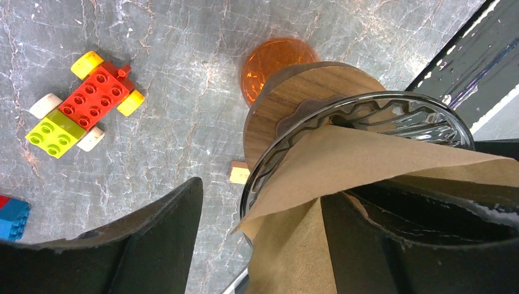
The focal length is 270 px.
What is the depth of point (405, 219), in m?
0.09
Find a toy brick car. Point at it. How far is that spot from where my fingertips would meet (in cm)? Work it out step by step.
Where the fingertips would meet: pixel (260, 181), depth ≈ 14.9 cm
Toy brick car: pixel (69, 116), depth ≈ 25.1 cm
Forward = object depth − fingertip depth = 25.1 − 14.9 = 10.2 cm
Right of the fingertips ≈ -18.4 cm
Down from the fingertips ≈ -4.8 cm
Distance = √(forward² + right² + down²) = √(10.2² + (-18.4)² + (-4.8)²) = 21.6 cm
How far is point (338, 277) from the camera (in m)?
0.11
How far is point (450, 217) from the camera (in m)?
0.08
